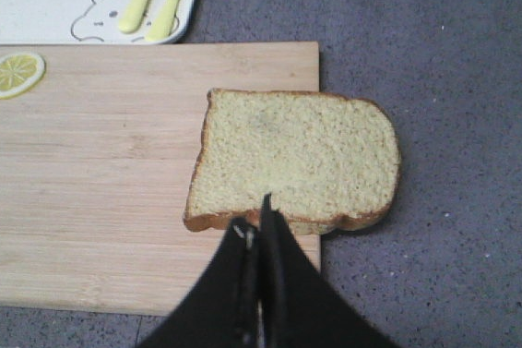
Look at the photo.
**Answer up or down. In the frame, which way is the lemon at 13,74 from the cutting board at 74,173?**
up

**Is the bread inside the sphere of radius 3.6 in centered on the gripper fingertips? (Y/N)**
N

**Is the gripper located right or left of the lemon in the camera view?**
right

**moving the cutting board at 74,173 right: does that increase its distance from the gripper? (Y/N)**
N

